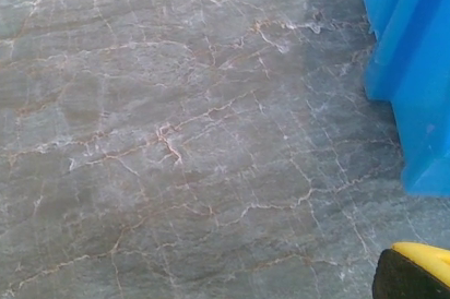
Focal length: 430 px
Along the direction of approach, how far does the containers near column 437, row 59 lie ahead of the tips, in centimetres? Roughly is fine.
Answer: 7 centimetres
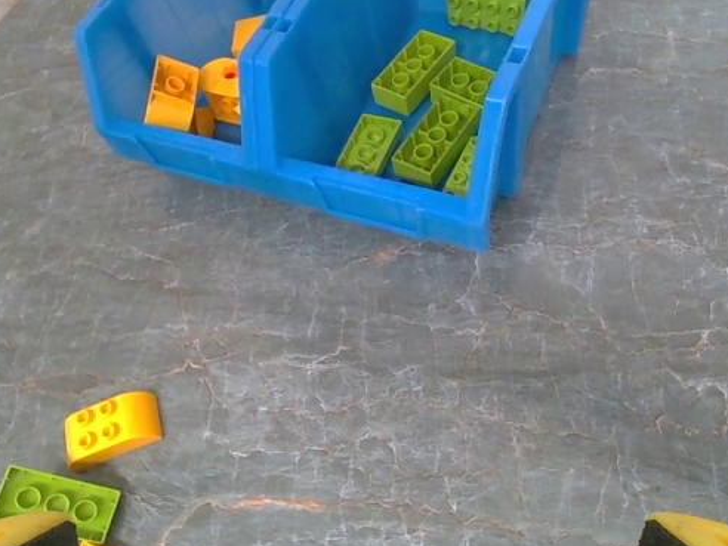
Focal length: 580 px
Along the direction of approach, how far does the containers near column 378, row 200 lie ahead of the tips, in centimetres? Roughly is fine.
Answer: 28 centimetres
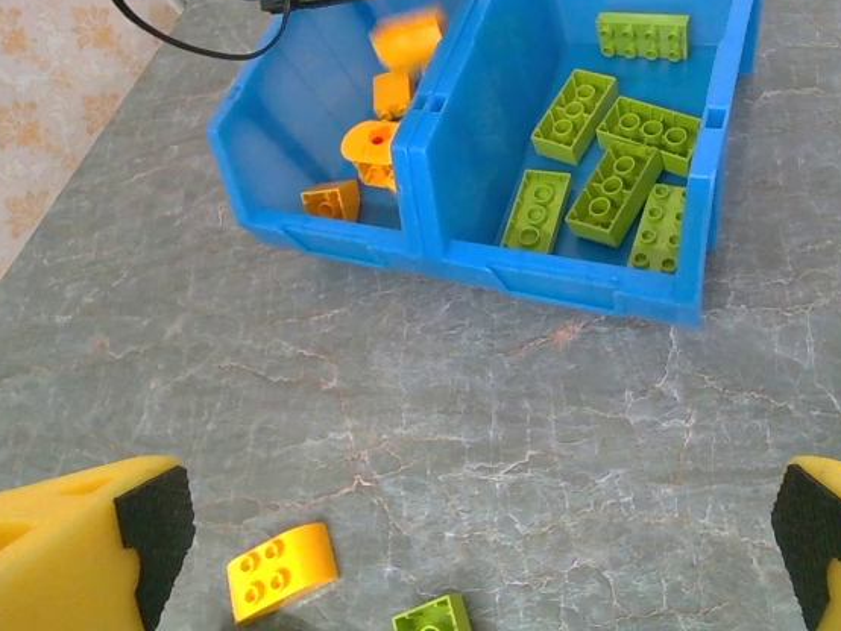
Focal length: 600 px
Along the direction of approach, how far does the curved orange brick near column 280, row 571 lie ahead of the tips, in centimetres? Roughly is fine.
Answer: 15 centimetres
